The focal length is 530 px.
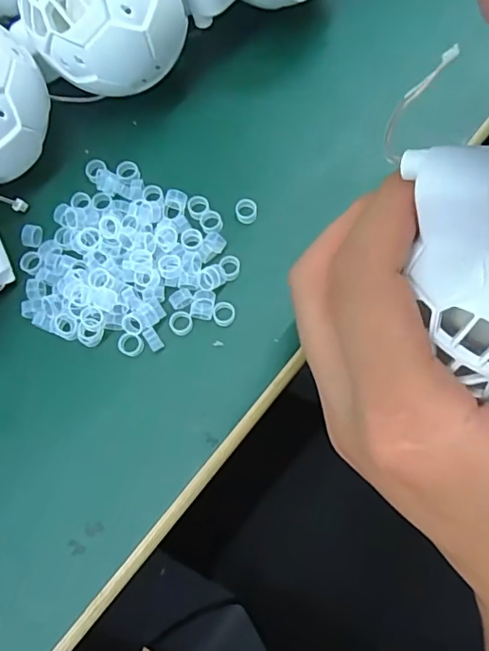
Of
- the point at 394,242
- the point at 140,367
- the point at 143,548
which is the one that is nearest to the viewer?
the point at 394,242

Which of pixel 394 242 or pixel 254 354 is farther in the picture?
pixel 254 354

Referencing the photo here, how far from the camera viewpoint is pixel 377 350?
133 mm

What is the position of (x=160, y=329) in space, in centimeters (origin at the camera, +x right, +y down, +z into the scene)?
(-3.3, 0.2, 21.2)

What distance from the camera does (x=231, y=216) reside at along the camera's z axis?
0.739 feet

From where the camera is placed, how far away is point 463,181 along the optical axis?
0.129 m

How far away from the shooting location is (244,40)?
0.806ft

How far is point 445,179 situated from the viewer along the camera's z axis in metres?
0.131

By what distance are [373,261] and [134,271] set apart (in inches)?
4.19

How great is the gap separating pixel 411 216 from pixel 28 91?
0.155 metres

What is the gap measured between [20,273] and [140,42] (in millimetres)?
101

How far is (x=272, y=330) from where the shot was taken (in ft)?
0.688

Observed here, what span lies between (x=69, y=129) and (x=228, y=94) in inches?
2.86

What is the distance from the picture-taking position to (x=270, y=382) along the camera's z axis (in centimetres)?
20.6

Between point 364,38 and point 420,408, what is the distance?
8.01 inches

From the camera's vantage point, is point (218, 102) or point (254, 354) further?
point (218, 102)

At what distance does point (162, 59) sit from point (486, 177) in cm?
14.7

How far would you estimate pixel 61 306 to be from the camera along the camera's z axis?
0.211 m

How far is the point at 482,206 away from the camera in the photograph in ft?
0.422

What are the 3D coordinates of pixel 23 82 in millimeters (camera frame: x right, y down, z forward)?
(-83, -91, 203)

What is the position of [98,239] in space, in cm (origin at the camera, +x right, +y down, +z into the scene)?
(-5.9, -3.5, 21.7)

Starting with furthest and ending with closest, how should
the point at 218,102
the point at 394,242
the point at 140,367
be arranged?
the point at 218,102 → the point at 140,367 → the point at 394,242

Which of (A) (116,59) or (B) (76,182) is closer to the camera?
(A) (116,59)
